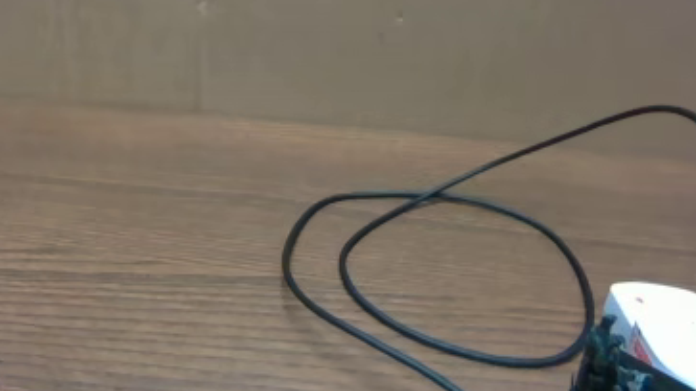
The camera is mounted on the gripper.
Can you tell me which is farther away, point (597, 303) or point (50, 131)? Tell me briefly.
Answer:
Point (50, 131), I'd say.
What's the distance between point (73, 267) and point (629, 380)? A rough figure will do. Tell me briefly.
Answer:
I'd say 378 millimetres.
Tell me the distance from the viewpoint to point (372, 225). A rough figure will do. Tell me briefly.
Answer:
About 473 millimetres from the camera.
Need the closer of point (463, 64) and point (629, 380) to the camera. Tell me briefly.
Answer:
The closer one is point (629, 380).
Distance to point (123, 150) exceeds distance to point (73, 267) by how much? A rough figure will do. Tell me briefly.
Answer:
150 millimetres behind.
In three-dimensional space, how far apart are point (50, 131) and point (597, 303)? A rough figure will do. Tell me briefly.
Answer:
484 millimetres or so.
